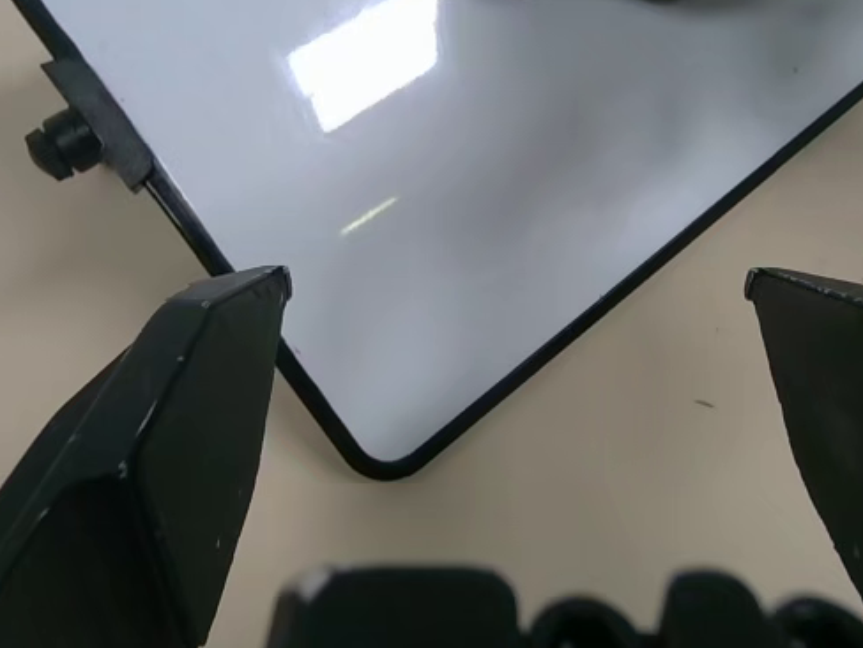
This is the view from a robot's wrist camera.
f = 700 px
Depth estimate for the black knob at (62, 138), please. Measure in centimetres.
14 cm or so.
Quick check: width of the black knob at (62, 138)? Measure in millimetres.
13 mm wide.
